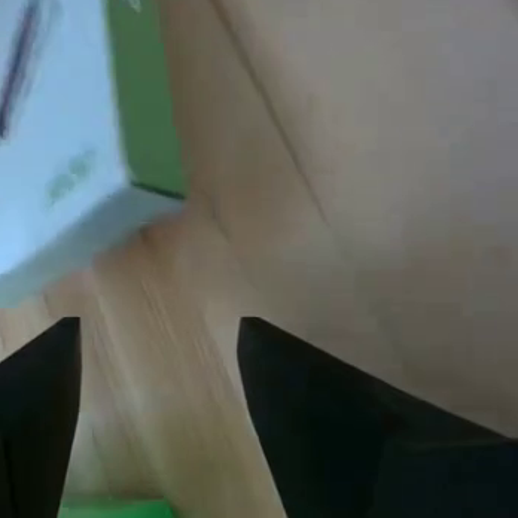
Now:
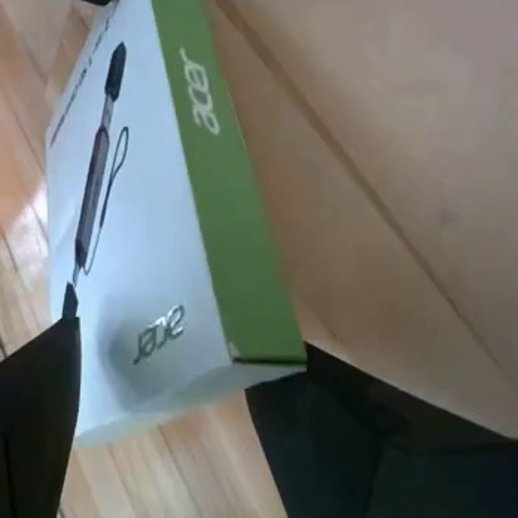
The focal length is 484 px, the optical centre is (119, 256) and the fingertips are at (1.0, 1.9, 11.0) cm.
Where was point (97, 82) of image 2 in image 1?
out of view
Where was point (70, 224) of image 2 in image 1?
out of view
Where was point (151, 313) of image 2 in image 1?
[65, 159]
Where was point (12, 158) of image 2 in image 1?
out of view
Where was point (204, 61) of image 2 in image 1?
out of view
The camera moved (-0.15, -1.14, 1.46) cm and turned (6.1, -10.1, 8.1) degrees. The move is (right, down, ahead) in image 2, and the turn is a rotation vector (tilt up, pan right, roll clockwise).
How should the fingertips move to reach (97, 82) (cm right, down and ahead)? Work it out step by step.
Match in image 1: out of view, so can't triangulate
Estimated depth: about 14.2 cm
Right of the camera = (x - centre x) * depth / focal length = (97 - 119) * 14.2 / 484 = -0.6 cm
Down from the camera = (y - centre y) * depth / focal length = (82 - 256) * 14.2 / 484 = -5.1 cm
Offset = (right, down, depth) - fingertips = (-0.6, -5.1, 14.2) - (1.0, 1.9, 11.0) = (-1.6, -7.0, 3.2) cm
Between the fingers? no
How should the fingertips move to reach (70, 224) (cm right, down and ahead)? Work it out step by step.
Match in image 1: out of view, so can't triangulate
Estimated depth: about 15.0 cm
Right of the camera = (x - centre x) * depth / focal length = (70 - 119) * 15.0 / 484 = -1.5 cm
Down from the camera = (y - centre y) * depth / focal length = (224 - 256) * 15.0 / 484 = -1.0 cm
Offset = (right, down, depth) - fingertips = (-1.5, -1.0, 15.0) - (1.0, 1.9, 11.0) = (-2.5, -2.9, 4.0) cm
Between the fingers? no
